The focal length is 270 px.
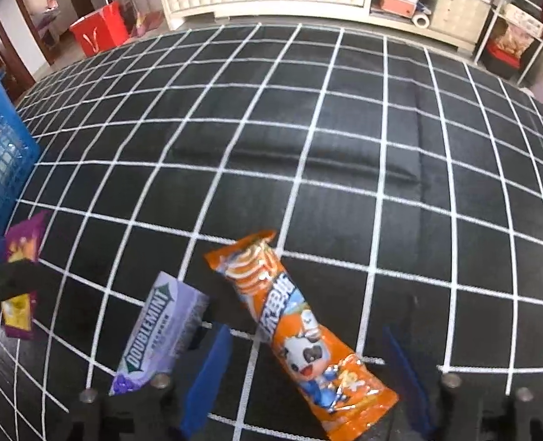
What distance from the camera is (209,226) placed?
6.31 inches

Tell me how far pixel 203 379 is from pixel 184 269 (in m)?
0.082

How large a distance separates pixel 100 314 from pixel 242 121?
0.552 ft

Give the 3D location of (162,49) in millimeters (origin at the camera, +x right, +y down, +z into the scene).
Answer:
(-152, -232, 292)

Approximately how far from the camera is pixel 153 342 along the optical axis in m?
0.113

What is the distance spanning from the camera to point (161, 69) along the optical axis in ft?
0.860

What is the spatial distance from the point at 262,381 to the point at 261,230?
82mm

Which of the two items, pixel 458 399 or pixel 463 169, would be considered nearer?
pixel 458 399

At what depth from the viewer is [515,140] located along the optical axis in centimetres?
17.3

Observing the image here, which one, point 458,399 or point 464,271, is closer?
point 458,399

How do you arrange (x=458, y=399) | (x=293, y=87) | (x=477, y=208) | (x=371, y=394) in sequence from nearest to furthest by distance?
(x=458, y=399)
(x=371, y=394)
(x=477, y=208)
(x=293, y=87)

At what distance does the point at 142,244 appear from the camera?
16.1 centimetres

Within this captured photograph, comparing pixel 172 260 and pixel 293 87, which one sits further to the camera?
pixel 293 87

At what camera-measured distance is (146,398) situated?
0.063 meters

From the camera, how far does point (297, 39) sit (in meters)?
0.258

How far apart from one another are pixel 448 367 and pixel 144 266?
0.186 m

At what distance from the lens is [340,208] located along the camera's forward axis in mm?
156

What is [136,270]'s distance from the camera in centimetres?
15.4

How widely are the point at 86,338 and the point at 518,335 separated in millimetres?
278

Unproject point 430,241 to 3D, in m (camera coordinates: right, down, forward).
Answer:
(0.093, 0.010, 0.140)

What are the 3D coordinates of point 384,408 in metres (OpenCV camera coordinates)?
(0.048, 0.082, 0.091)

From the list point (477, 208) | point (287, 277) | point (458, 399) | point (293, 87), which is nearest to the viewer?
point (458, 399)

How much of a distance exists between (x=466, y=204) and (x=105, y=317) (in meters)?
0.247
